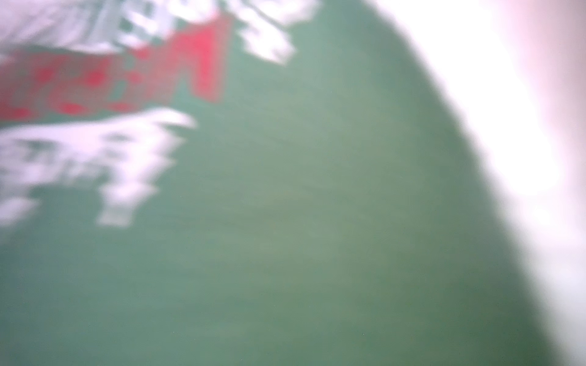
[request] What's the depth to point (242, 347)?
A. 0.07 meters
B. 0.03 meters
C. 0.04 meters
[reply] C
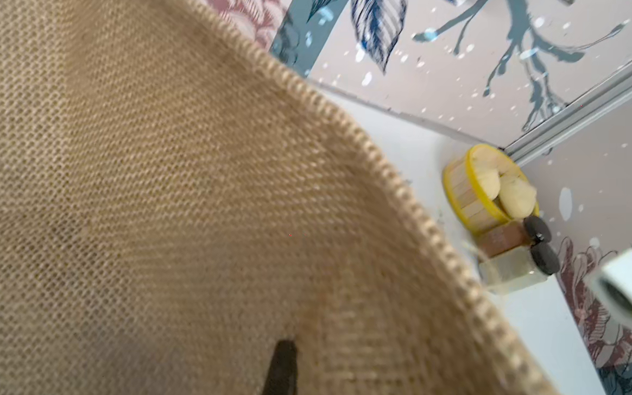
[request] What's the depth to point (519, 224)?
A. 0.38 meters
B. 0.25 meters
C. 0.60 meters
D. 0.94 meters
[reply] C
